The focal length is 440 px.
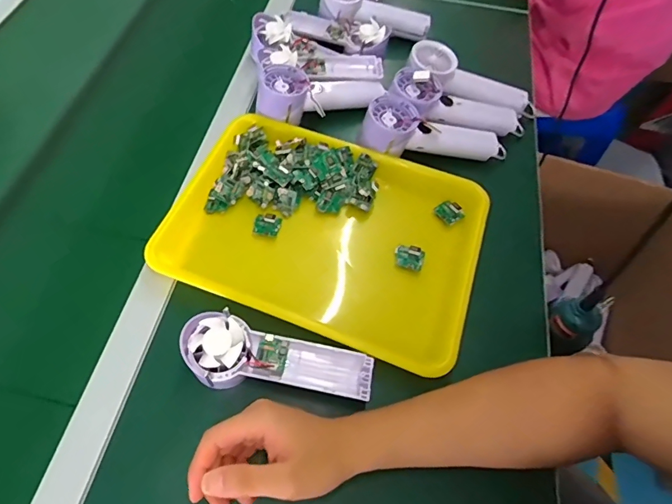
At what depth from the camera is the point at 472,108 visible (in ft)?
1.98

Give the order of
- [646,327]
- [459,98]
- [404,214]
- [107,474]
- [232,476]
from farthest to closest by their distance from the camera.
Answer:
[646,327] > [459,98] > [404,214] > [107,474] > [232,476]

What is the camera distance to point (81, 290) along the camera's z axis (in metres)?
0.97

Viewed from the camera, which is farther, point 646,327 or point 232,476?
point 646,327

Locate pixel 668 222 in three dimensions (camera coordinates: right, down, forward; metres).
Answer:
(0.708, -0.063, 1.010)

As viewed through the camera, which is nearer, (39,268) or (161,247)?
(161,247)

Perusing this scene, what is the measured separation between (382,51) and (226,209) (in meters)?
0.34

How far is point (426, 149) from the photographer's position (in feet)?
1.85

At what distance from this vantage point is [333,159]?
0.52 metres

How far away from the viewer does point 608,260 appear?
1.16m

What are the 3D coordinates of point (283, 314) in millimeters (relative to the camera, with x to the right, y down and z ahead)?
(-54, 63, 434)

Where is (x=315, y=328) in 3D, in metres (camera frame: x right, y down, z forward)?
(-0.022, 0.075, 0.431)

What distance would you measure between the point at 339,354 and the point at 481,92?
0.42 m

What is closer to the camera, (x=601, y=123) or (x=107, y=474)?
(x=107, y=474)

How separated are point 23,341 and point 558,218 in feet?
4.18

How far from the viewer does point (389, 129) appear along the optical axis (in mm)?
531

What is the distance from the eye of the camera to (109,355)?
16.39 inches

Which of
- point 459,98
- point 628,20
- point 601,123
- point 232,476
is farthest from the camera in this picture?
point 601,123

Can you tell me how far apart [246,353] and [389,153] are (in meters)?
0.30

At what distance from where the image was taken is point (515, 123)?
2.030ft

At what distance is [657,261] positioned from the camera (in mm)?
1081

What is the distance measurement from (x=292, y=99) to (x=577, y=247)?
93.6 centimetres

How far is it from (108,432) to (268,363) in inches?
6.36
